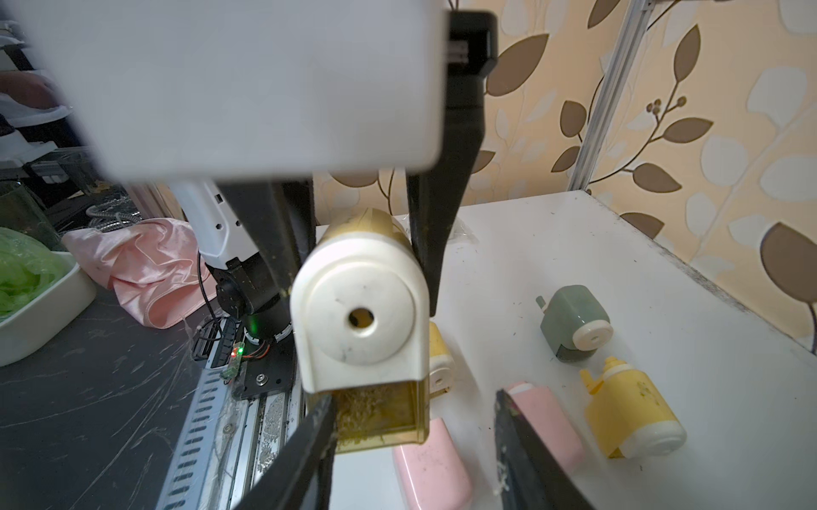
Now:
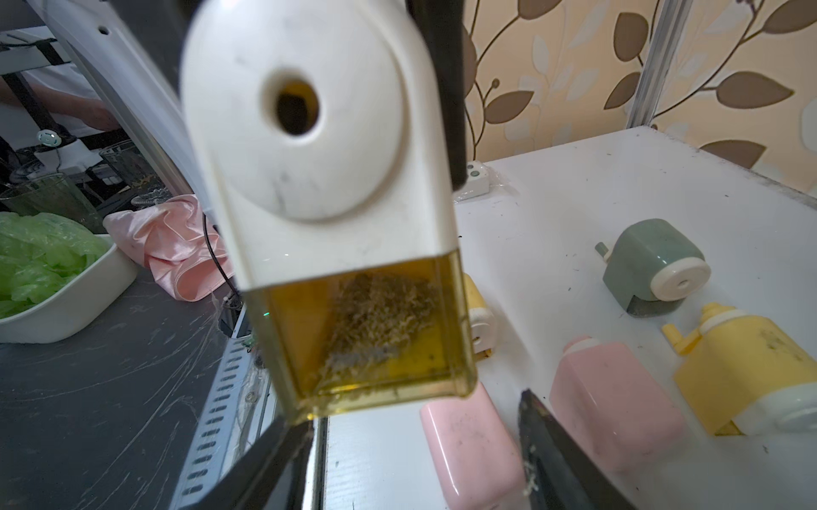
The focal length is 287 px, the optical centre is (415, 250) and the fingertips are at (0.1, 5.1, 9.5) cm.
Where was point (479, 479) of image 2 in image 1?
[437, 497]
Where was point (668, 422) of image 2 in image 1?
[574, 449]
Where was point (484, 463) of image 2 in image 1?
[442, 485]
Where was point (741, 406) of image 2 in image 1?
[623, 436]
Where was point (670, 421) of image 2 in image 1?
[576, 449]
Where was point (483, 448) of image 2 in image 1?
[442, 473]
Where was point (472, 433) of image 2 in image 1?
[434, 461]
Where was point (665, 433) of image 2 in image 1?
[572, 458]
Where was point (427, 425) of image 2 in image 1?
[397, 457]
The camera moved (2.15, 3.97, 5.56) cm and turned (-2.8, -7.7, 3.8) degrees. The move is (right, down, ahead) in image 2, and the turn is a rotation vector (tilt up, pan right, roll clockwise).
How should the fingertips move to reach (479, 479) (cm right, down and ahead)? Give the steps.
Match in image 1: (437, 497)
Lens distortion: small
Without the rotation = (437, 497) rotated by (2.8, 7.7, -3.8) degrees = (491, 476)
Parallax in x = 491 − 479 = 12 px
Pixels from centre = 491 − 415 = 76 px
Depth = (focal length × move right − pixels from centre × move ahead) ÷ parallax = (287 × 2.15 − 76 × 5.56) ÷ 12 = (617.05 − 422.56) ÷ 12 = 194.49 ÷ 12 = 16.2 cm
Right of the camera ≈ 3.6 cm
Down from the camera ≈ 12.1 cm
Offset = (right, down, depth) − fingertips = (3.6, 12.1, 16.2) − (0.1, 5.1, 9.5) = (3.5, 7.0, 6.7) cm
Between the fingers? no
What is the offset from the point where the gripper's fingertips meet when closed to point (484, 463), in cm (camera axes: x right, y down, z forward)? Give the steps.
Match in image 1: (442, 485)
Lens distortion: small, but non-square pixels can throw off triangulation
Estimated depth ≈ 17.6 cm
Right of the camera ≈ 4.2 cm
Down from the camera ≈ 12.3 cm
Offset = (right, down, depth) − fingertips = (4.2, 12.3, 17.6) − (0.1, 5.1, 9.5) = (4.1, 7.2, 8.1) cm
Between the fingers? no
